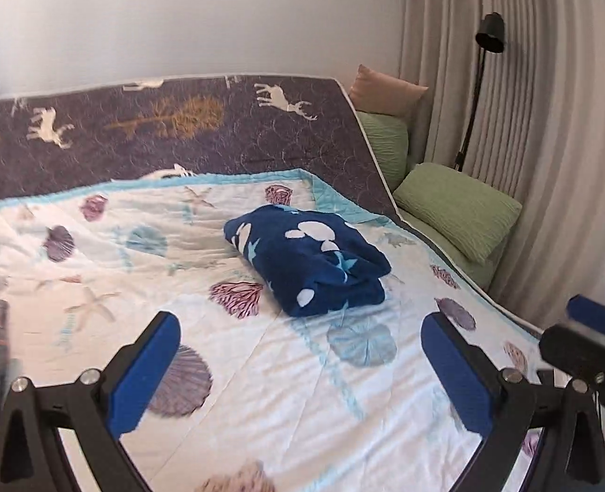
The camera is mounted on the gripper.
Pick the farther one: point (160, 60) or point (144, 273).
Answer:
Point (160, 60)
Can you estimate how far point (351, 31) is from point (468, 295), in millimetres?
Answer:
1331 mm
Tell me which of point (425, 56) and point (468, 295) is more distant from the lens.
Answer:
Point (425, 56)
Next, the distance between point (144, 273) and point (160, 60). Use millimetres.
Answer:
899 mm
